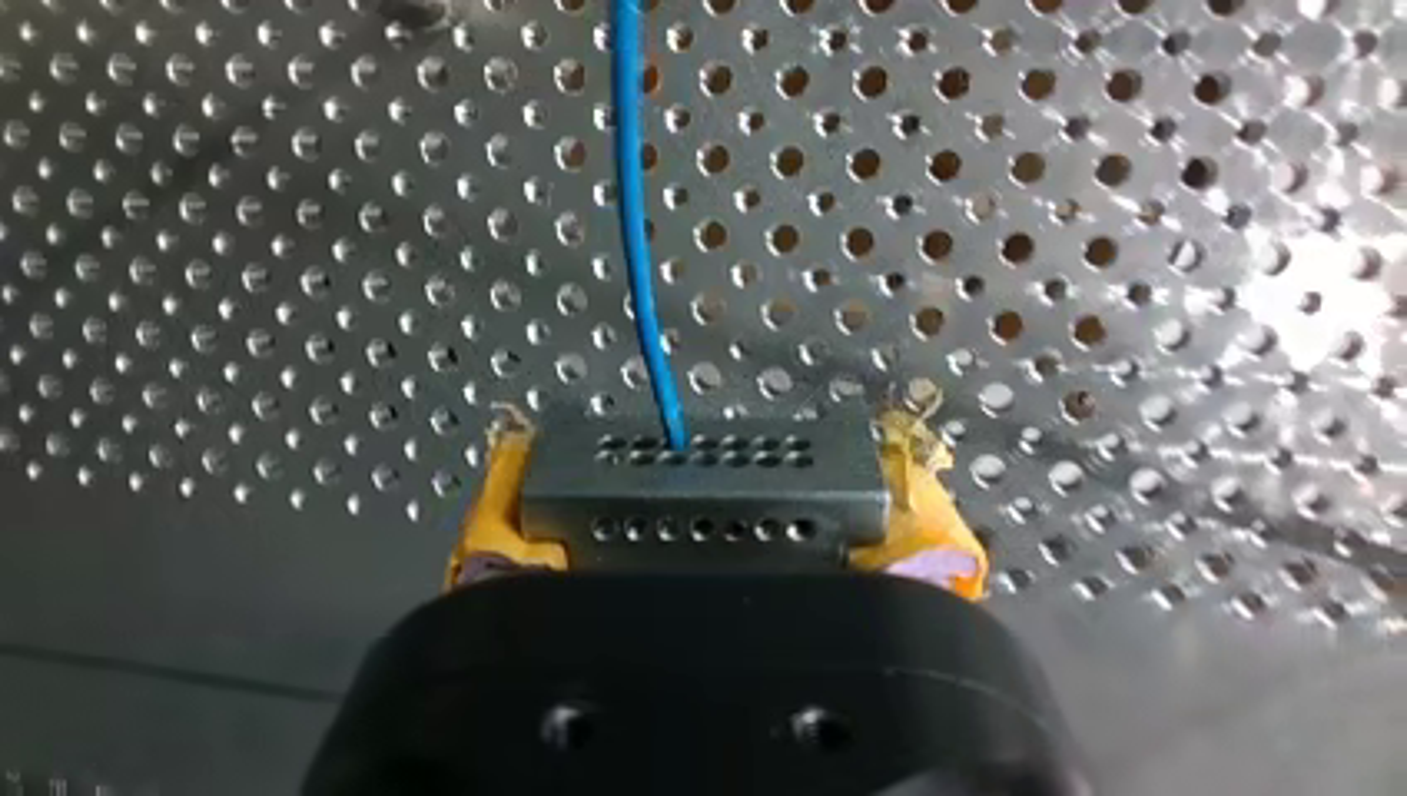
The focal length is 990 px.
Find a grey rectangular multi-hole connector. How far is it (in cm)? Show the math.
Position in the image: (768, 499)
Edge pixels: (522, 490), (887, 490)
Size in pixels = 887 - 522 = 365 px
Real size ≈ 4.3 cm
Depth = focal length · real size / size in pixels = 990 · 4.3 / 365 = 11.7 cm
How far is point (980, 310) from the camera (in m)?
0.262
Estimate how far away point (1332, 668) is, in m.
0.265
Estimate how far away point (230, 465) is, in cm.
32.2
